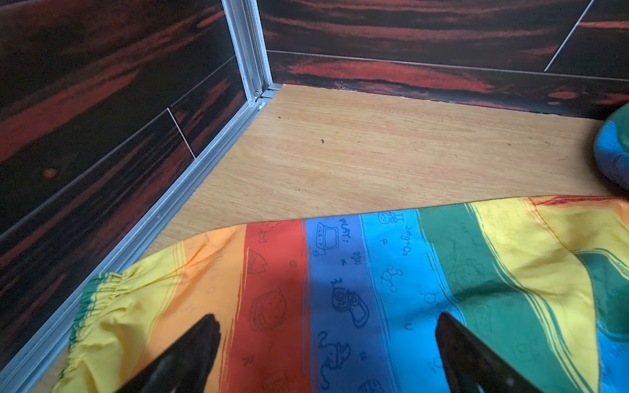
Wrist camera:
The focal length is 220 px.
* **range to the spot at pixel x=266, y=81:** 0.430 metres
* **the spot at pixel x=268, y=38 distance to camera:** 0.377 metres
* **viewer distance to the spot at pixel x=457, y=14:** 0.286 metres
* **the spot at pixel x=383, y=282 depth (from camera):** 0.177 metres
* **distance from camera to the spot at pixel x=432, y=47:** 0.318 metres
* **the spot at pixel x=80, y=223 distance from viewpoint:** 0.215 metres
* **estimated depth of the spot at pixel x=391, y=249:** 0.195 metres
